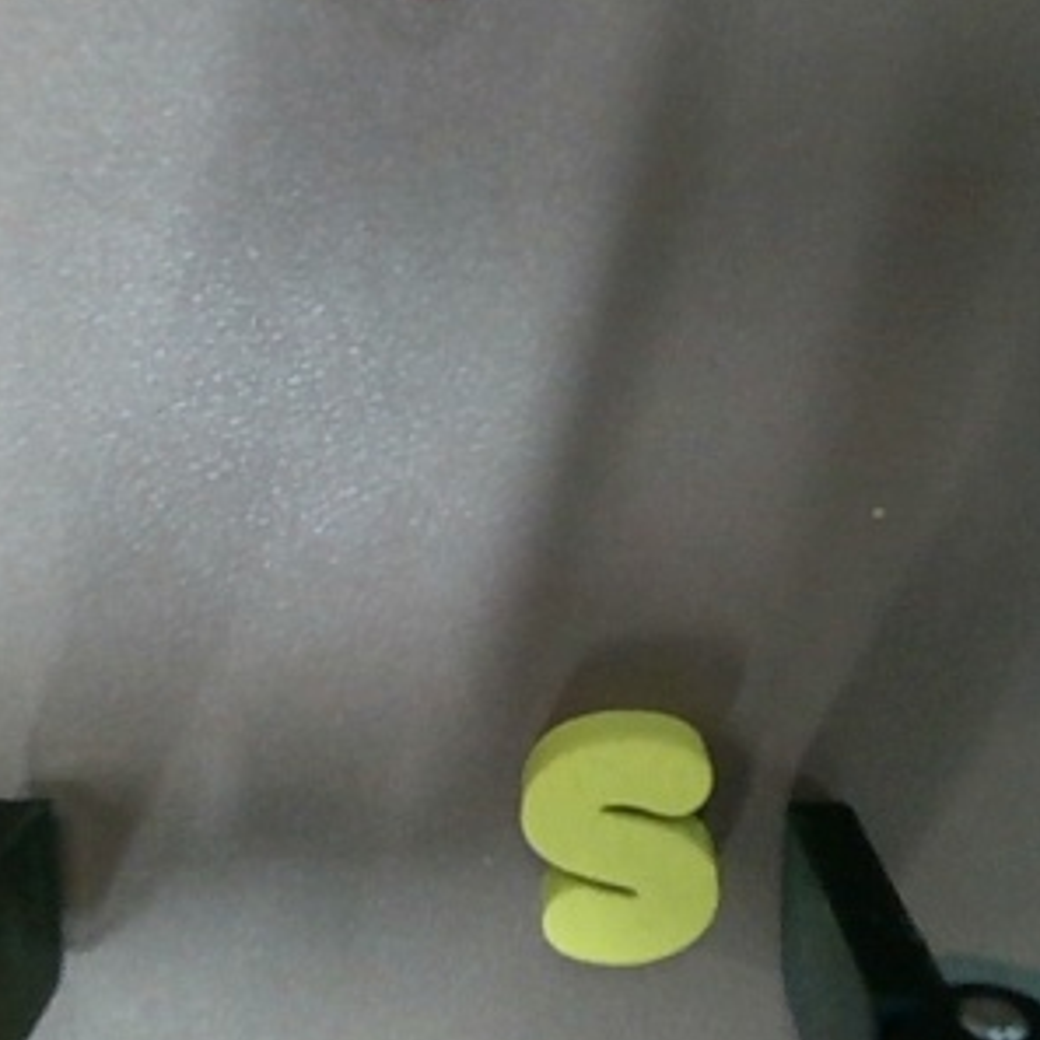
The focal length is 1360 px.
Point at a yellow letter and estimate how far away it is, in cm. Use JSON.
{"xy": [614, 782], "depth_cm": 13.8}
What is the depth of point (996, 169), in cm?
13.8
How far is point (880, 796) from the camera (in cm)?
14.4
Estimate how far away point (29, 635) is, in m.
0.147
